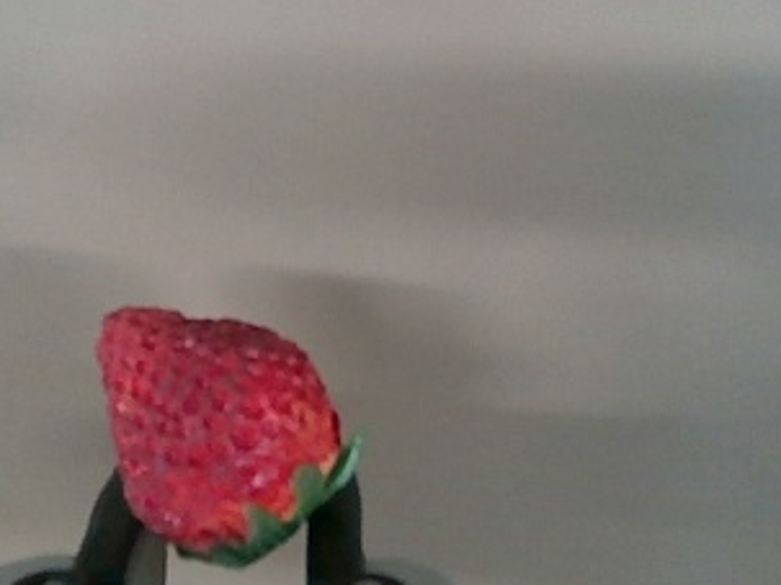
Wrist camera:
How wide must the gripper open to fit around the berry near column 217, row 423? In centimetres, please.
3.1 centimetres
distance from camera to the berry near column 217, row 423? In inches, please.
5.4 inches
